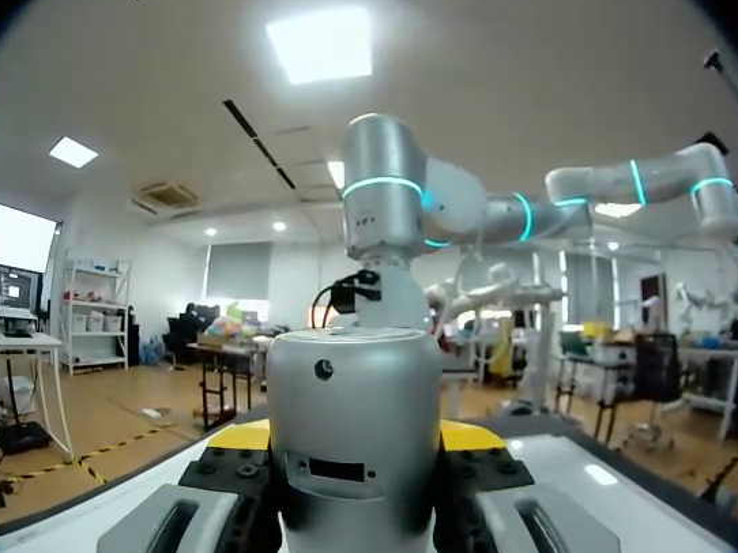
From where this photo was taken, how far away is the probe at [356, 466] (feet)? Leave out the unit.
0.2
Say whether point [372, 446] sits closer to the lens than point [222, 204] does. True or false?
true
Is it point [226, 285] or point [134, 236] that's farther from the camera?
point [226, 285]
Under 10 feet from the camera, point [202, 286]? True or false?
false
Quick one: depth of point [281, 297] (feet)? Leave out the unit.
16.4
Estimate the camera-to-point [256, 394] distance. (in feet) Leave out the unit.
9.8
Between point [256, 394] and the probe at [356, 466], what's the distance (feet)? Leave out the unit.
11.4
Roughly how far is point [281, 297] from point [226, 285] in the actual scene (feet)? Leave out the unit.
3.7
